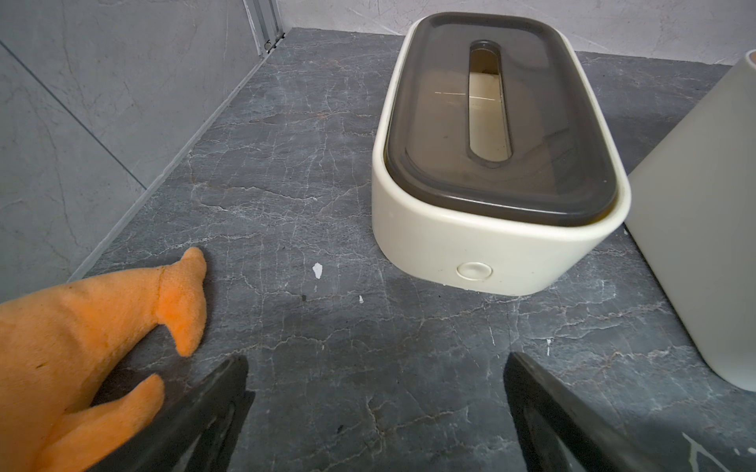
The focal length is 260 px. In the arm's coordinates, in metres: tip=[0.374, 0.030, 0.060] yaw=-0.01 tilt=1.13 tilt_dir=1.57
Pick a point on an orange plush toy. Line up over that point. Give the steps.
Orange plush toy: at (82, 327)
Spot straight below the gripper: (379, 395)
Error right in the image ≈ -0.133 m
Error up in the image ≈ 0.022 m
Image right, in the arm's axes = (cos(yaw), sin(yaw)) = (cos(-0.01), sin(-0.01)) = (1.000, -0.010)
Image up, in the arm's axes = (-sin(yaw), cos(yaw)) = (0.010, 1.000)
Move = error right * image right + error up * image up = -0.133 * (1.000, -0.010) + 0.022 * (0.010, 1.000) = (-0.133, 0.023) m
New position = tip + move = (0.374, 0.030) + (-0.133, 0.023) = (0.241, 0.053) m
Distance to move = sqrt((-0.133)^2 + 0.023^2) = 0.135 m
Lined up before moving (within 0.02 m)? 0.135 >= 0.02, so no
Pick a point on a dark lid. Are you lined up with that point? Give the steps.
Dark lid: at (499, 163)
Spot straight below the gripper: (379, 395)
Error right in the image ≈ 0.059 m
Error up in the image ≈ 0.082 m
Image right, in the arm's axes = (cos(yaw), sin(yaw)) = (cos(-0.01), sin(-0.01)) = (1.000, -0.010)
Image up, in the arm's axes = (-sin(yaw), cos(yaw)) = (0.010, 1.000)
Move = error right * image right + error up * image up = 0.059 * (1.000, -0.010) + 0.082 * (0.010, 1.000) = (0.060, 0.081) m
New position = tip + move = (0.374, 0.030) + (0.060, 0.081) = (0.434, 0.111) m
Distance to move = sqrt(0.060^2 + 0.081^2) = 0.101 m
Lined up (within 0.02 m)? 0.101 >= 0.02, so no
